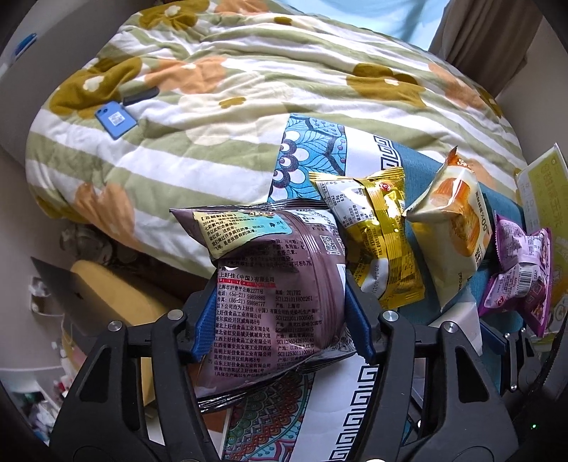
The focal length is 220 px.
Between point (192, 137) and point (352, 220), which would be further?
point (192, 137)

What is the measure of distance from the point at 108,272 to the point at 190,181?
1.219 ft

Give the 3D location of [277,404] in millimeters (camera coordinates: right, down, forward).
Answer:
(-5, 142, 121)

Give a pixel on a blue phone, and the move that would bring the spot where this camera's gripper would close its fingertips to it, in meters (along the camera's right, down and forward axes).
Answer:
(115, 118), offset (-0.422, -0.285, 0.255)

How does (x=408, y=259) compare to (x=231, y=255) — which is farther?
(x=408, y=259)

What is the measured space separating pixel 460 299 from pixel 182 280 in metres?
0.821

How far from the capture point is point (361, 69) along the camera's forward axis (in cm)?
50.7

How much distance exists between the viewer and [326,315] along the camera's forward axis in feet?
0.290

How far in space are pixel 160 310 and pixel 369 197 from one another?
1.712 ft

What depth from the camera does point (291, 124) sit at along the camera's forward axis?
0.681 ft

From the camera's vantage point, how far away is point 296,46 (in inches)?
20.17

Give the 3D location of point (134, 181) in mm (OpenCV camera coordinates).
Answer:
(-314, -78, 379)

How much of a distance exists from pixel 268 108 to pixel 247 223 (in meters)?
0.413

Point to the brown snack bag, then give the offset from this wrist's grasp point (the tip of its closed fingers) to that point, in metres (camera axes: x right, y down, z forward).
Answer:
[269, 302], offset (-0.006, 0.002, -0.041)

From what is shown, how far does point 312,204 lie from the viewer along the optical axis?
0.475 feet

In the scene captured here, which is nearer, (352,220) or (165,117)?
(352,220)

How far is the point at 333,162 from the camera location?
0.191 metres

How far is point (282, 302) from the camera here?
0.294 ft

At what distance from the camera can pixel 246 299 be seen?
0.290 feet
